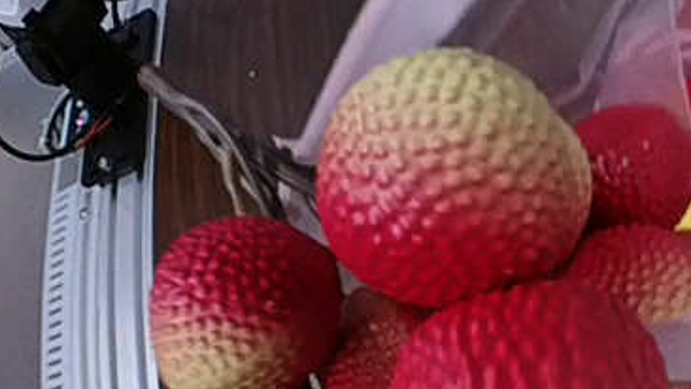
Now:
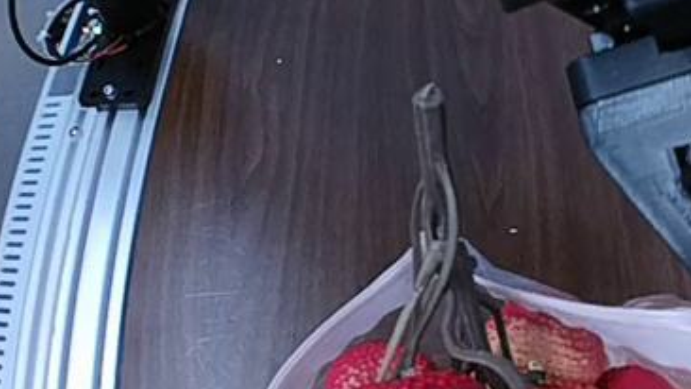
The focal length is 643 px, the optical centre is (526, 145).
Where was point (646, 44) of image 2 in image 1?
moved
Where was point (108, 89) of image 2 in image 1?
[103, 162]
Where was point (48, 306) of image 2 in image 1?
[93, 383]
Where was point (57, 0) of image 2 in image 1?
[48, 108]
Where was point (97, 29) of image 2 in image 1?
[87, 116]
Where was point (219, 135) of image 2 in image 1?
[211, 162]
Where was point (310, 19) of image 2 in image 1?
[273, 25]
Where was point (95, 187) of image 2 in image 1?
[112, 256]
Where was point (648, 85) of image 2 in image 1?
moved
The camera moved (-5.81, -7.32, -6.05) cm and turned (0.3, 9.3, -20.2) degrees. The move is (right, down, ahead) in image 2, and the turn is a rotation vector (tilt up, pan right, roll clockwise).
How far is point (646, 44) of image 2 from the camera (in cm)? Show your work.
Match in image 1: it moved, so can't triangulate
Estimated depth ≈ 10.9 cm
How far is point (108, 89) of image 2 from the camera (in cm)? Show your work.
Match in image 1: (103, 162)
Lens distortion: too large to triangulate
Estimated depth ≈ 45.9 cm
